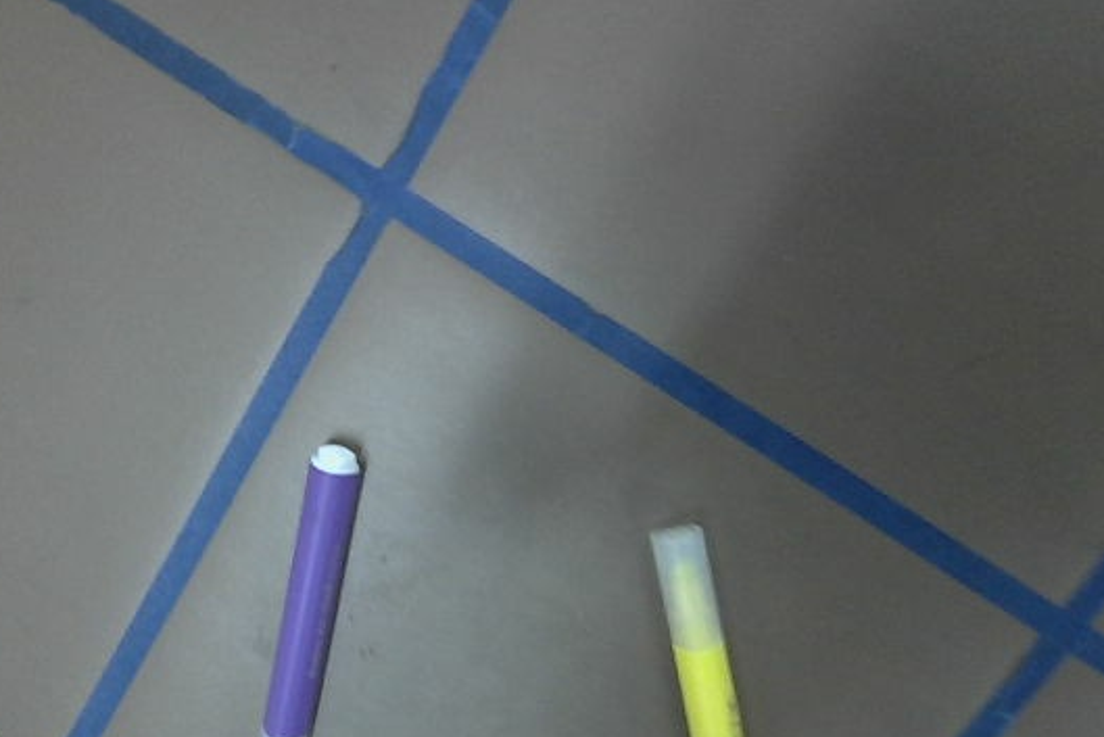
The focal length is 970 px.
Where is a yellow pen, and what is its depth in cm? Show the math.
Position in the image: (681, 545)
Edges: (689, 733), (740, 723)
Apparent size = sqrt((740 - 689)^2 + (733 - 723)^2) = 52 px
Real size: about 1.6 cm
Depth = focal length * real size / apparent size = 970 * 1.6 / 52 = 29.8 cm
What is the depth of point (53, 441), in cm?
31.7
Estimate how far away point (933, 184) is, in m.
0.271
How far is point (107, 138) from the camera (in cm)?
29.3
